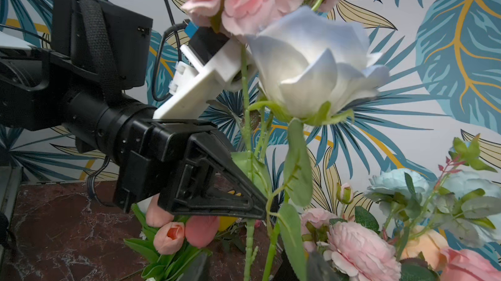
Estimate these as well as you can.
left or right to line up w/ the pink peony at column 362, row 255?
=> Pretty sure it's right.
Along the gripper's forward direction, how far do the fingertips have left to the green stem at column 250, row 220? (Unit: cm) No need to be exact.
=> Approximately 6 centimeters.
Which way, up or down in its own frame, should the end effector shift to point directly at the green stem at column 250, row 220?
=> Move the gripper down.
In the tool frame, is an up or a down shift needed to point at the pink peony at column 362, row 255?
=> Move down.
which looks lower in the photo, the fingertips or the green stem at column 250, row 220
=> The fingertips are lower in the photo.
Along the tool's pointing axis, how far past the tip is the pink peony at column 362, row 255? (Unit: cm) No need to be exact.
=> Roughly 7 centimeters.
